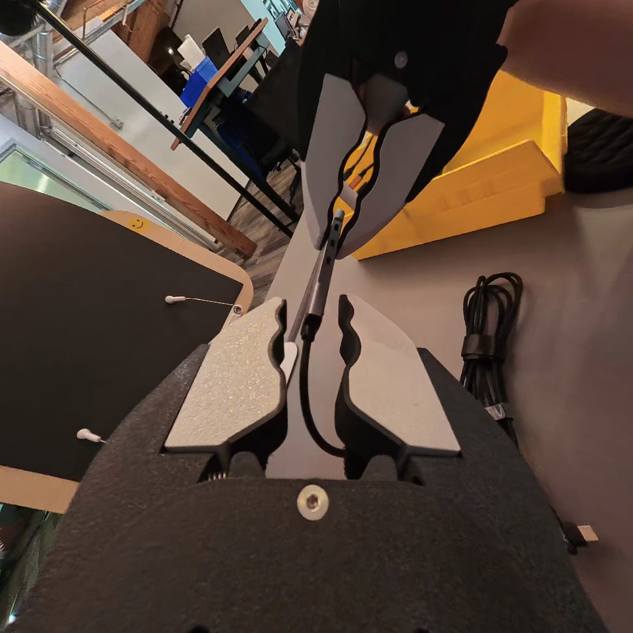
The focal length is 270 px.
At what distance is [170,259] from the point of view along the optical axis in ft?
1.24

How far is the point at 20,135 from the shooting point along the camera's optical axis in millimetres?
2876

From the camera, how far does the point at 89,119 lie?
2227 millimetres

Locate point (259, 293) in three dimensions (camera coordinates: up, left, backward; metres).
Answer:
(0.217, 0.536, -2.519)

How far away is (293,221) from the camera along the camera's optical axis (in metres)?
2.77

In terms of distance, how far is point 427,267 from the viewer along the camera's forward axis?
37.0 centimetres

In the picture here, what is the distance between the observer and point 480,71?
12.4cm

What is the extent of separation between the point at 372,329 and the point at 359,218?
0.09 m

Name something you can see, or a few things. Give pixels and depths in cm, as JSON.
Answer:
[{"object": "yellow bin", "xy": [479, 178], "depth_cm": 27.5}]

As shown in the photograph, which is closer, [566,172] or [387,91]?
[387,91]

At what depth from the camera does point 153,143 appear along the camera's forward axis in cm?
439.7

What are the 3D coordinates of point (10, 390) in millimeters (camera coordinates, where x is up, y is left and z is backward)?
(-77, 318, -276)

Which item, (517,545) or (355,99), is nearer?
(517,545)

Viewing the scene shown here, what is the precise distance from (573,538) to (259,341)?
23.1 centimetres

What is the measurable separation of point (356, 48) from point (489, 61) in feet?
0.20

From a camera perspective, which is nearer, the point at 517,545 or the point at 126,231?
the point at 517,545

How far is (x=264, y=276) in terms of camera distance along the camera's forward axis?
262.8 centimetres

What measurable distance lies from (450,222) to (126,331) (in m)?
0.43
